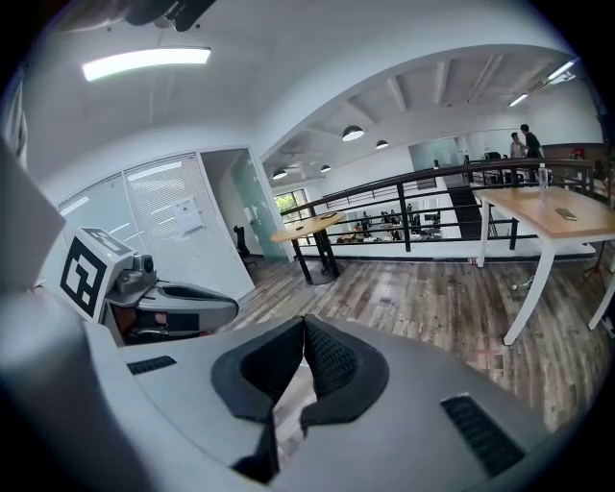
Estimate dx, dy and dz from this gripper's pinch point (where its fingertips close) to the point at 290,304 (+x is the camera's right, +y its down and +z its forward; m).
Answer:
(-0.173, 0.674, 1.524)

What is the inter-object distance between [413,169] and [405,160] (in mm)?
497

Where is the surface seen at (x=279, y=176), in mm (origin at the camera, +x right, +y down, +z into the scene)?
(-920, -2281, 4701)

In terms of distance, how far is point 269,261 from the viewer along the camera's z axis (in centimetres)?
334.7

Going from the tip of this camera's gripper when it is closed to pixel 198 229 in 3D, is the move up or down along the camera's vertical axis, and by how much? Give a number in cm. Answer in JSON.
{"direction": "up", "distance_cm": 24.0}

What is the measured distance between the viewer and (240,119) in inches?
84.34

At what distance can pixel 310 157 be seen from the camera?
610.2 centimetres

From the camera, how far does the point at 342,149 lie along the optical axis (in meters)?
6.11

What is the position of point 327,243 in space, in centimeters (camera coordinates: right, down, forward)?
(25.7, 1.3, 173.6)

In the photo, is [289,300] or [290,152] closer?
[289,300]

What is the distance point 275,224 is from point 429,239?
2.45m

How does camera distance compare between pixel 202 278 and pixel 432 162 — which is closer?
pixel 202 278

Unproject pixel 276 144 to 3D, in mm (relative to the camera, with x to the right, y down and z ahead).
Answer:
(-511, -1691, 2205)

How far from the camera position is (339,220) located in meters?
1.53

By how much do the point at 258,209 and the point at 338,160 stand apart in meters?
5.78

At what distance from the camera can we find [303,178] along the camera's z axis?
570.4 cm

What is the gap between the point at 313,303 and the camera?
1516mm

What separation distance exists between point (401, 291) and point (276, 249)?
2.42 metres

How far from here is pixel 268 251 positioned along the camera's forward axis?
128.56 inches

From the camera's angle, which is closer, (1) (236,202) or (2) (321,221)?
(2) (321,221)

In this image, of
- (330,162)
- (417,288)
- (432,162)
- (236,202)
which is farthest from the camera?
(330,162)

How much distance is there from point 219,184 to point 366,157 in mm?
6268

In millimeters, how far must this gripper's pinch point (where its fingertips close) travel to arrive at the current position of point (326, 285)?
1717

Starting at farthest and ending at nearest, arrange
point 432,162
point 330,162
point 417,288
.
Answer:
point 330,162
point 432,162
point 417,288

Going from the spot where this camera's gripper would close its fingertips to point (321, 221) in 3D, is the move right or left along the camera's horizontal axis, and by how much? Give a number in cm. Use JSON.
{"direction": "right", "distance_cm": 19.0}

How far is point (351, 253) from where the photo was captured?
2129 millimetres

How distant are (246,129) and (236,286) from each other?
2868 mm
